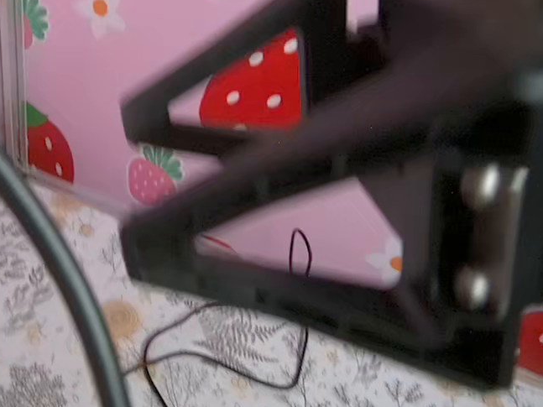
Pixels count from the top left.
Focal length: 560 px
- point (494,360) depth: 13 cm.
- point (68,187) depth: 69 cm.
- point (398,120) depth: 10 cm.
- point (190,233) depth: 12 cm.
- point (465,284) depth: 12 cm.
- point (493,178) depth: 11 cm.
